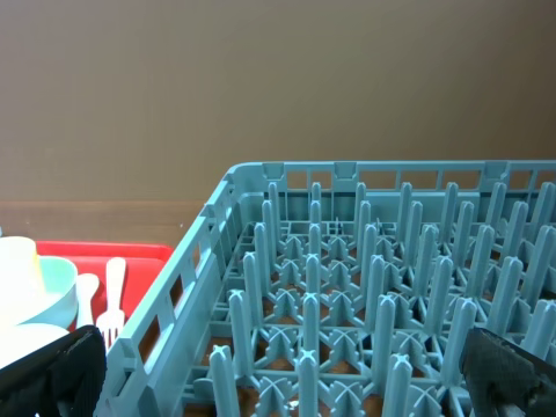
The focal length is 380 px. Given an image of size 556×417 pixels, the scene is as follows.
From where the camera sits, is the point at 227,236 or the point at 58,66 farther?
the point at 58,66

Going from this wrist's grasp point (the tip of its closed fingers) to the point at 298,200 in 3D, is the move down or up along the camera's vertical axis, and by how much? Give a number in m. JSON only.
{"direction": "up", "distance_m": 0.045}

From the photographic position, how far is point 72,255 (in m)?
0.497

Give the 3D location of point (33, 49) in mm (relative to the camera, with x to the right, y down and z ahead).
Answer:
(-375, -244, 575)

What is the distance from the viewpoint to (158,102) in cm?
59.0

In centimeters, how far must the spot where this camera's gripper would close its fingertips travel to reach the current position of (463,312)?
20.1

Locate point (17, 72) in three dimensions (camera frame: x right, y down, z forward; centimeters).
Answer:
(-40.9, -21.4, 59.1)

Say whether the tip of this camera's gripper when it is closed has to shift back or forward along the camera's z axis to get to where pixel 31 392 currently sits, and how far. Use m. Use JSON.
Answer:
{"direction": "back", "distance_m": 0.026}

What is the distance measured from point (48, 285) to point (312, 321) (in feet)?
0.913

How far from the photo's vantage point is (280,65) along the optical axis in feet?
1.809

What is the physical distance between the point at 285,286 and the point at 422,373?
0.161 m

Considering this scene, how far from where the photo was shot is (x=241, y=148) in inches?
23.98

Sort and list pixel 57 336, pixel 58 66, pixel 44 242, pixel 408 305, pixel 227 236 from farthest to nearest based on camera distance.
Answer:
1. pixel 58 66
2. pixel 44 242
3. pixel 227 236
4. pixel 408 305
5. pixel 57 336

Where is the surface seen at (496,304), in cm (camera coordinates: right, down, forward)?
(19.3, 8.4, 32.7)

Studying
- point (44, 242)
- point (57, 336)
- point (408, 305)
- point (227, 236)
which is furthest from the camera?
point (44, 242)

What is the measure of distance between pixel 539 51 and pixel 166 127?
1.834 ft

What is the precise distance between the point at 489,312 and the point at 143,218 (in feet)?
1.612

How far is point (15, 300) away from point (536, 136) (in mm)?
690

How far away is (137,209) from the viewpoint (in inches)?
24.96

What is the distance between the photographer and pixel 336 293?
14.29 inches

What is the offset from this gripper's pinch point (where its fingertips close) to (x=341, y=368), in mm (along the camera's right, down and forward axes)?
(51, 99, 217)

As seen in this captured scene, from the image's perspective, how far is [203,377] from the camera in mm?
302

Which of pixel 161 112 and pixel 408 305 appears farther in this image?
pixel 161 112

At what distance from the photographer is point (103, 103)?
0.599 meters

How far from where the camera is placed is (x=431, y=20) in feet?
1.668

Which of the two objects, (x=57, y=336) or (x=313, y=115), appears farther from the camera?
(x=313, y=115)

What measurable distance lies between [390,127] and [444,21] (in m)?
0.158
